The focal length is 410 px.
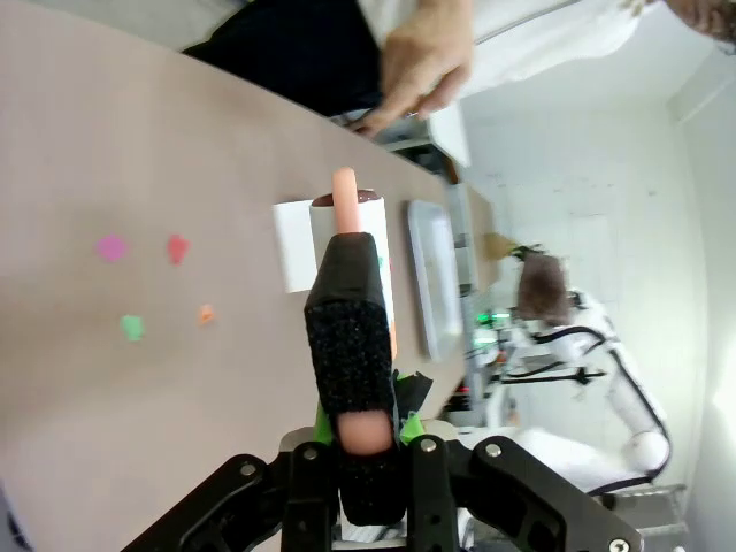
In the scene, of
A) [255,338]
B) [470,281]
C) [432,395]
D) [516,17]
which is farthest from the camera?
[470,281]

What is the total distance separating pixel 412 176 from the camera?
0.95 m

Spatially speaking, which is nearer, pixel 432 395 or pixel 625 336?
pixel 432 395

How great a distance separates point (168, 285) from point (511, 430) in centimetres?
103.2

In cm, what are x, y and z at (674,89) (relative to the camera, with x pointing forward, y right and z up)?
(258.2, 255.7, 178.1)

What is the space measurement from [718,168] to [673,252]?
99.3 cm

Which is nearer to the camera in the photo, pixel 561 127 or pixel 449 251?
pixel 449 251

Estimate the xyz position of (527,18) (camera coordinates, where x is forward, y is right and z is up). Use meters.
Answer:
(0.504, 0.230, 0.422)

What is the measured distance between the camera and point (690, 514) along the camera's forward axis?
9.881 ft

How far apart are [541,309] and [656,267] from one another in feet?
10.43

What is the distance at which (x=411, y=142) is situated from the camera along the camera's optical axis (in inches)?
63.39

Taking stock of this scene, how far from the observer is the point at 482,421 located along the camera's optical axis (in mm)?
2303

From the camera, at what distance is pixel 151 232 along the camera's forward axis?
29.5cm

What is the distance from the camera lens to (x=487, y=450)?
0.10 m

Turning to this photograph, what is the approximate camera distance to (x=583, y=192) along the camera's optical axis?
3.41m

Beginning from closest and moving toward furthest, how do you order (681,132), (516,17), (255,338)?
(255,338) → (516,17) → (681,132)

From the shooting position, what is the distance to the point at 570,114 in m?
3.34

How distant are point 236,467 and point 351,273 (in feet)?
0.20

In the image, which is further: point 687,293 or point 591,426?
point 591,426

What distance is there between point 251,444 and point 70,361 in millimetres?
202

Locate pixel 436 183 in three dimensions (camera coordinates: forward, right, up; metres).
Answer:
(1.148, 0.173, 0.325)

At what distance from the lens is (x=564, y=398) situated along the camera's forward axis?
12.338 feet

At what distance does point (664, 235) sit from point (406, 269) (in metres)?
3.49
